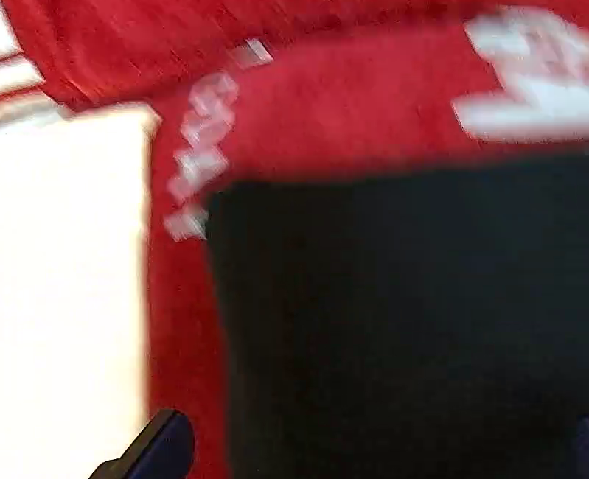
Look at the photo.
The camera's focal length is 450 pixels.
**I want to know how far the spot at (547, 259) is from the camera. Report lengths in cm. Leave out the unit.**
13.1

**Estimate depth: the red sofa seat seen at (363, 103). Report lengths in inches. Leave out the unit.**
10.4

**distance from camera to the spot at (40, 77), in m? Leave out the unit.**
0.309

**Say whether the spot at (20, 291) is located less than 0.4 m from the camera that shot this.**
Yes.

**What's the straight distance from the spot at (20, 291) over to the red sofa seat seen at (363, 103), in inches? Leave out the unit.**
9.5

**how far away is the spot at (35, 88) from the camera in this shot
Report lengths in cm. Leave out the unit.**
31.7

